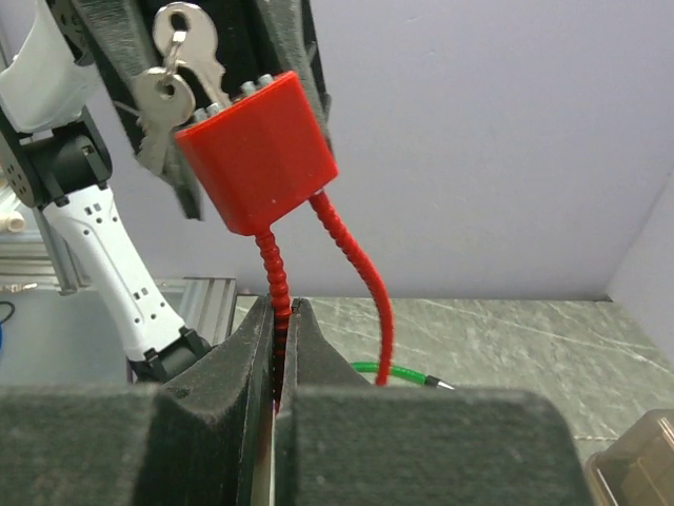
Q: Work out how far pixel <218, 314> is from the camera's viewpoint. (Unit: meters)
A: 0.769 m
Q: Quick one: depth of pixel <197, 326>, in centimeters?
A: 74.4 cm
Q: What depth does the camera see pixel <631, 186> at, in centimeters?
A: 78.9 cm
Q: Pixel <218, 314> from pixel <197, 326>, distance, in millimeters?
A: 42 mm
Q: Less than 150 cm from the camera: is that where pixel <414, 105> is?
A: yep
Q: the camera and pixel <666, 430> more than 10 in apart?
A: yep
